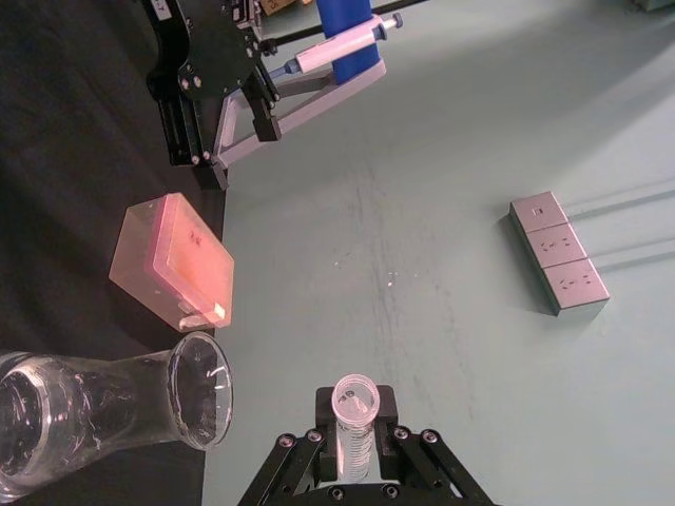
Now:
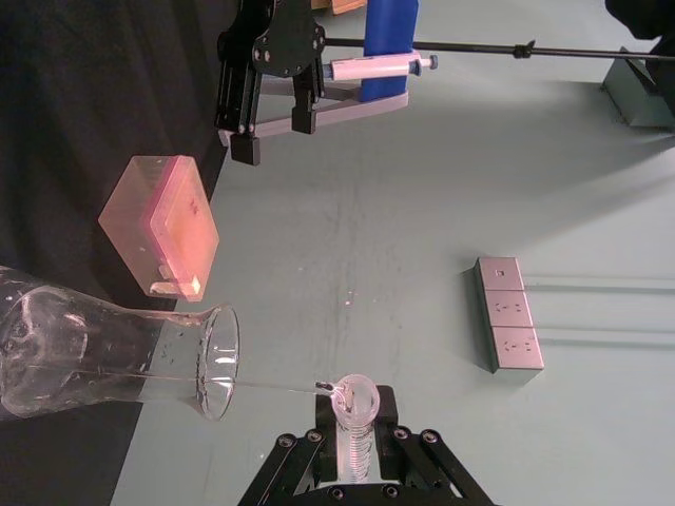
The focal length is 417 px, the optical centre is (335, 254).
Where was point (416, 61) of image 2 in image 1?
[378, 26]
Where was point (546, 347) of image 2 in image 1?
[608, 274]
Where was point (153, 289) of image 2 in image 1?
[182, 325]
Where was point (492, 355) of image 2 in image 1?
[550, 298]
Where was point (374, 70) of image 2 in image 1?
[340, 48]
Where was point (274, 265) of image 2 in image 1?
[310, 266]
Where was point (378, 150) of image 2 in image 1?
[382, 124]
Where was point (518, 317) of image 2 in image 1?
[569, 252]
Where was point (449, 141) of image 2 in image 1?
[452, 93]
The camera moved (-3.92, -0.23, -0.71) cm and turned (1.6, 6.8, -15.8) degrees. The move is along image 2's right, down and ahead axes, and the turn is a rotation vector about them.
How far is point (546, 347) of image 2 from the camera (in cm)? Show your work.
Match in image 1: (608, 274)
Lens distortion: small
With the camera's turn undone = (608, 274) rotated by (-1.6, -6.8, 15.8) degrees = (528, 347)
Shift in x = 528 - 546 = -18 px
Pixels from centre = 528 - 335 = 193 px
Depth = (focal length · move right - pixels from centre · move ahead) / shift = (417 · (-3.92) - 193 · (-0.71)) / (-18) = (-1634.64 - (-137.03)) / (-18) = -1497.61 / (-18) = 83.2 cm
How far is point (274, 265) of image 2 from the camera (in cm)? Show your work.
Match in image 1: (310, 266)
Lens distortion: small
With the camera's turn undone = (310, 266) rotated by (-1.6, -6.8, 15.8) degrees = (256, 264)
Shift in x = 256 - 274 = -18 px
Pixels from centre = 256 - 335 = -79 px
Depth = (focal length · move right - pixels from centre · move ahead) / shift = (417 · (-3.92) - (-79) · (-0.71)) / (-18) = (-1634.64 - 56.09) / (-18) = -1690.73 / (-18) = 93.9 cm
